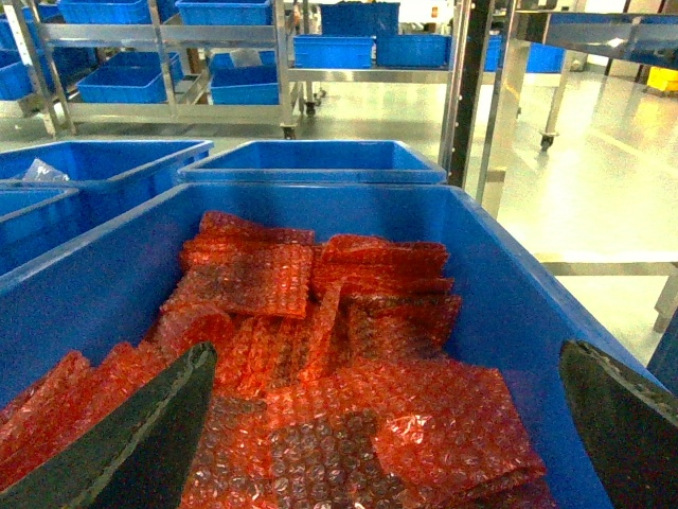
left or right for the large blue bin at column 55, row 318
Answer:
Should be left.
Please estimate how far the large blue bin at column 55, row 318 lies ahead of the gripper tips along its pointing axis. [centimetres]
Answer:
The large blue bin at column 55, row 318: 14.8 centimetres.
